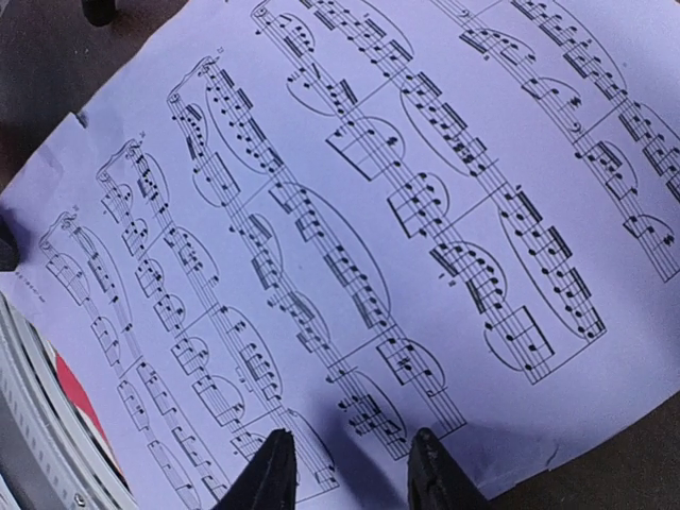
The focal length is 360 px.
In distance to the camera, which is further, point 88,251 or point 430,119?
point 88,251

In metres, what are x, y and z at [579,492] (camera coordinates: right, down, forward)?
(0.071, 0.073, 0.076)

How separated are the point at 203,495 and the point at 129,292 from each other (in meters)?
0.09

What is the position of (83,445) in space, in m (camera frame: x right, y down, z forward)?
(-0.152, 0.112, 0.149)

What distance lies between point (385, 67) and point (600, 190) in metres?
0.07

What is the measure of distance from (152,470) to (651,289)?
0.20 metres

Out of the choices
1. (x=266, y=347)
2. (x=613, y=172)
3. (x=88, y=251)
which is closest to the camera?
(x=613, y=172)

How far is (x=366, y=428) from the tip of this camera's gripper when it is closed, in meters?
0.007

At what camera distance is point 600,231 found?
77 millimetres

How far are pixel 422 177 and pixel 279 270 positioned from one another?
4.9cm

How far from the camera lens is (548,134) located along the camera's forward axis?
0.08 m

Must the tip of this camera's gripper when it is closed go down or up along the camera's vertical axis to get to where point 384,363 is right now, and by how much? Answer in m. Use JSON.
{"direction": "up", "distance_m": 0.024}

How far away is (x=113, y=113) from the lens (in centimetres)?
13.4

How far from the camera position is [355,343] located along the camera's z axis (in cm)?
9.8

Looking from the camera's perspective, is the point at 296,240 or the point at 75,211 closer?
the point at 296,240

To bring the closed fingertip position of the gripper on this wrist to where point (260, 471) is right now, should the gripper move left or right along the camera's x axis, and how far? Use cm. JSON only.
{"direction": "left", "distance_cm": 2.0}

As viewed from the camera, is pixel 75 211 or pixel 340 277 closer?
pixel 340 277

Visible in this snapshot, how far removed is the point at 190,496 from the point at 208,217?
11.5cm

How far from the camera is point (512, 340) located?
8.4 cm

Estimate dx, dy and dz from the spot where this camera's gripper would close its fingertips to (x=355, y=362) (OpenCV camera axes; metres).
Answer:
(0.001, -0.024, 0.005)

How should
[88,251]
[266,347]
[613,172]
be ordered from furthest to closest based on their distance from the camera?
[88,251]
[266,347]
[613,172]

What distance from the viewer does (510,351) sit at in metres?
0.09

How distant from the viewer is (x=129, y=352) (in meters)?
0.13

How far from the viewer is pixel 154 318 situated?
122 mm

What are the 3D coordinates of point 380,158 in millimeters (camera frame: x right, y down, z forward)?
(10, -26, 96)

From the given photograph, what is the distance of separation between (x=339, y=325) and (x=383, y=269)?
0.02 m

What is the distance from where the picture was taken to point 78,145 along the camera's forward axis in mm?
143
